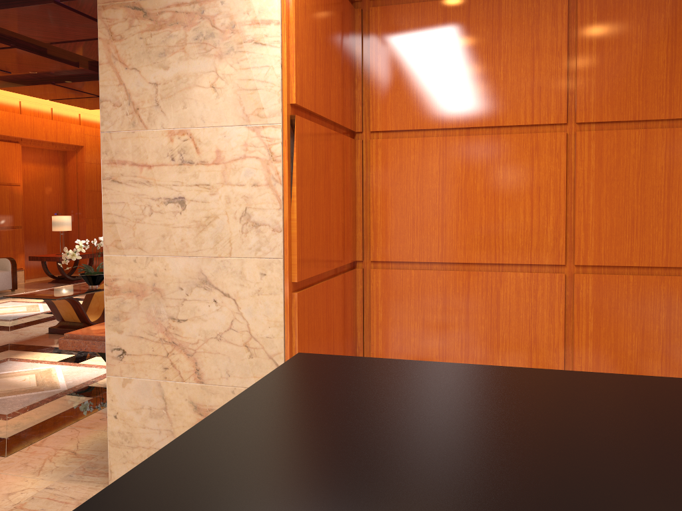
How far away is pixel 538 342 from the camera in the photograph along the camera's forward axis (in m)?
3.41

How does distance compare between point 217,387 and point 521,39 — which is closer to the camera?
point 217,387

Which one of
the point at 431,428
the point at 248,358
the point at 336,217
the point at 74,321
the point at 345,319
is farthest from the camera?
the point at 74,321

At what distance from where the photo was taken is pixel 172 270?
2.78m

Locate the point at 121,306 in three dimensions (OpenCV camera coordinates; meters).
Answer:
(-1.07, 0.36, 2.87)

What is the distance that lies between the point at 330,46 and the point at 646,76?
172cm

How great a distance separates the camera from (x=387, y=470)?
0.64 metres

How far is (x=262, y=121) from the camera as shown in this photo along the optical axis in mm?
2621

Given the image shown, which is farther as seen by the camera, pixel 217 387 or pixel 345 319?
pixel 345 319

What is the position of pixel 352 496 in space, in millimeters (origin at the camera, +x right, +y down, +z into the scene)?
(11, 260, 580)

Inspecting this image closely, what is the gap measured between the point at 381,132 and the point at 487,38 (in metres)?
0.81

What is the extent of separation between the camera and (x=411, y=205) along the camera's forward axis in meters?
3.58

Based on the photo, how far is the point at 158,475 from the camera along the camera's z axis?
0.63m

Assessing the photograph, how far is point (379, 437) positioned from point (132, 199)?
238 centimetres

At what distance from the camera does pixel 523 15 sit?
11.0 feet

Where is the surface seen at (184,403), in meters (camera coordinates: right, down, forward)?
(-0.74, 0.81, 2.79)

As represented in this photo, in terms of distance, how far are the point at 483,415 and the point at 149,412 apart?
2.42 meters

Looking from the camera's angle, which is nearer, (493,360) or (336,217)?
(336,217)

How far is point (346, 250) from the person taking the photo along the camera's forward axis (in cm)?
346

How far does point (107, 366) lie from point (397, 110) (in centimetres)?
215

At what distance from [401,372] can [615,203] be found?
106 inches

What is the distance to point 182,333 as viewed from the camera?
2.78 meters

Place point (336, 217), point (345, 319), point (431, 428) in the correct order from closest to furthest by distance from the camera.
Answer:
point (431, 428) → point (336, 217) → point (345, 319)
